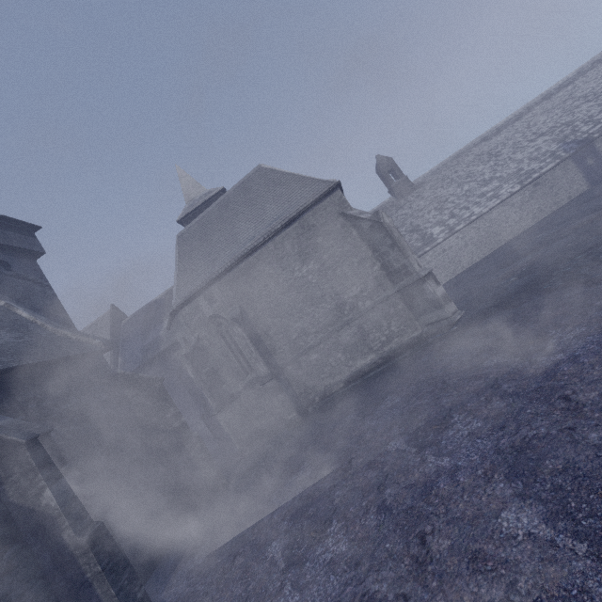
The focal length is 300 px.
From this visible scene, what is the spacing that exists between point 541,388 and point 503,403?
2.31 ft

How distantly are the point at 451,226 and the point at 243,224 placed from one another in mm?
17042

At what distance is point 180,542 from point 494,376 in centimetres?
1035

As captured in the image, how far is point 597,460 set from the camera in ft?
12.5

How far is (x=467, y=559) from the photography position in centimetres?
369

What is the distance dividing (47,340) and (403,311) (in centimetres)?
1348

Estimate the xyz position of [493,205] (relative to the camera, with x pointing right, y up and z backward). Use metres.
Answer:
(14.63, 7.26, -22.89)

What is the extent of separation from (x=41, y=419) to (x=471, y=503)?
34.7ft

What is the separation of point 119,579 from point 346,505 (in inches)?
211

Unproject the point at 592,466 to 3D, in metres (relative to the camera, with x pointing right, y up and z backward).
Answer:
(3.67, -2.08, -3.79)

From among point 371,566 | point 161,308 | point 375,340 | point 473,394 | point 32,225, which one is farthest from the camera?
point 161,308

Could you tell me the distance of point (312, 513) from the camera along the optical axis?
6.51 metres

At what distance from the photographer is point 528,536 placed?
3.50 metres

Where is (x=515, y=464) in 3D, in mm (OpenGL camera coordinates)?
(3213, -2440, -4500)

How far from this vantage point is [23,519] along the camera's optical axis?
6660 millimetres

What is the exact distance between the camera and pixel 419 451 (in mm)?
6215

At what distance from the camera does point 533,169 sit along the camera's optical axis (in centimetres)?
2323

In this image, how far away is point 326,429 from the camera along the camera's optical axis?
10.5 metres

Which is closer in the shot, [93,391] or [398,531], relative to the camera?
[398,531]

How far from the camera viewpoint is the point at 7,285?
41.8 feet

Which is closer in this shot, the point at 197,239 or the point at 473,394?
the point at 473,394

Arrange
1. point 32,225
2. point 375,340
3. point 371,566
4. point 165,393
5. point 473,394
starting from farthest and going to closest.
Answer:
point 32,225
point 375,340
point 165,393
point 473,394
point 371,566
